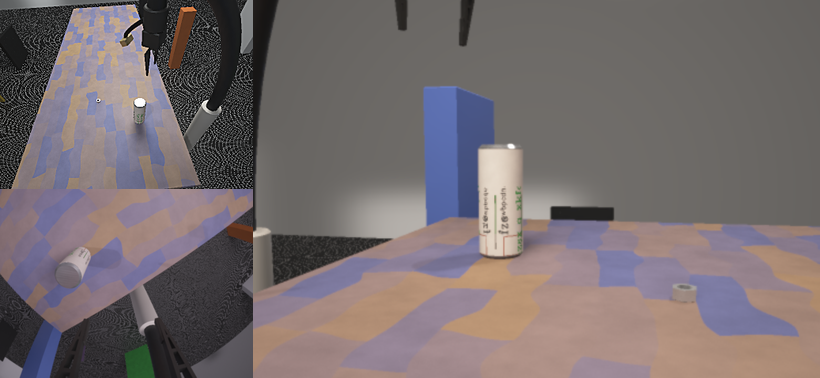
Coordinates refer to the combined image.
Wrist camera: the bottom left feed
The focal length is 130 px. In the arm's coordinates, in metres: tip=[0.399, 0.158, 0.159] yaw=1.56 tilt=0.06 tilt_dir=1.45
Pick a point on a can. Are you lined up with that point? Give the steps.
Can: pixel (73, 268)
Going straight down, the gripper lands at: (113, 254)
Offset right in the image ≈ -0.075 m
Offset up in the image ≈ 0.017 m (as if seen from straight overhead; perspective puts the point's pixel below the landing spot)
Image right, in the arm's axes = (cos(yaw), sin(yaw)) = (cos(1.56), sin(1.56)) = (0.011, 1.000)
Image up, in the arm's axes = (-sin(yaw), cos(yaw)) = (-1.000, 0.011)
Move = offset right × image right + offset up × image up = -0.075 × (0.011, 1.000) + 0.017 × (-1.000, 0.011) = (-0.018, -0.075) m
Target = tip + move = (0.399, 0.158) + (-0.018, -0.075) = (0.381, 0.083) m
Distance to move = √((-0.018)² + (-0.075)²) = 0.077 m
Lined up (within 0.02 m)? 0.077 ≥ 0.02, so no
